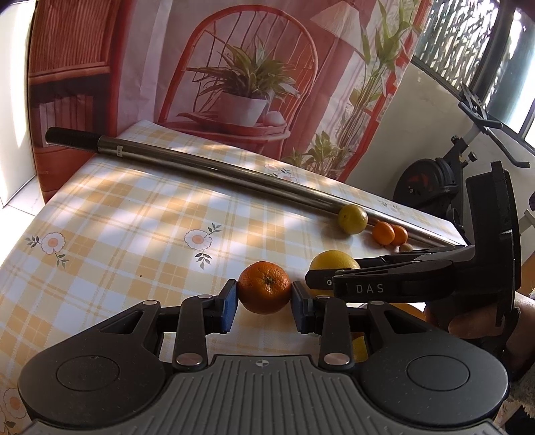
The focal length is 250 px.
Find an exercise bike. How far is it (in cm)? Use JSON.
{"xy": [430, 186], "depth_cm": 115.9}
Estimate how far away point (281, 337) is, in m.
0.220
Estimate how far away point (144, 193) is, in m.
0.299
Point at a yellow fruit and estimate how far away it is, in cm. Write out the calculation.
Position in the image: (351, 216)
Edge pixels: (352, 204), (352, 234)
Span in the image = 234 - 204 = 30 px
Real span: about 4.6 cm
Depth = focal length * real span / span in the image = 250 * 4.6 / 30 = 38.3 cm
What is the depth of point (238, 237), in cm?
29.9
